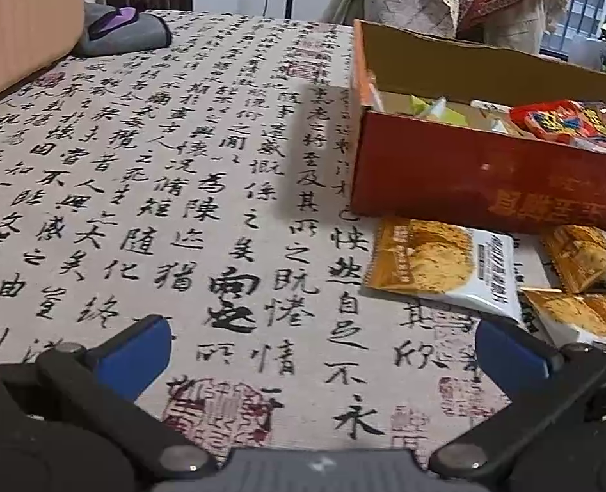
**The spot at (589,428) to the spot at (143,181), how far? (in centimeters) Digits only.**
28.7

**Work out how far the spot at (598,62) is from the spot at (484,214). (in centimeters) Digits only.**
370.3

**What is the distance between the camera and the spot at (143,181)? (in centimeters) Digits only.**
29.7

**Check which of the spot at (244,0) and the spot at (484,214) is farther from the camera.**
spot at (244,0)

